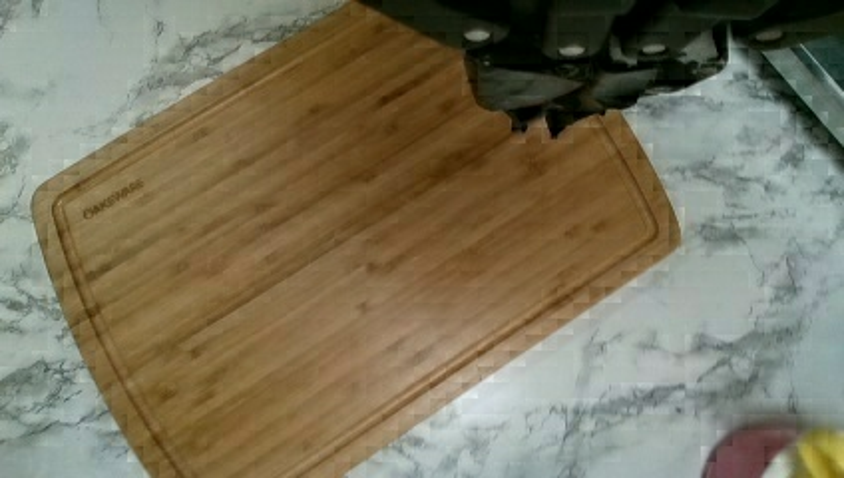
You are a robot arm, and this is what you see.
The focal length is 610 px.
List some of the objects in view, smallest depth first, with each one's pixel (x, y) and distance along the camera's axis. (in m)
1. pink bowl: [745, 453]; 0.401 m
2. wooden cutting board: [295, 263]; 0.443 m

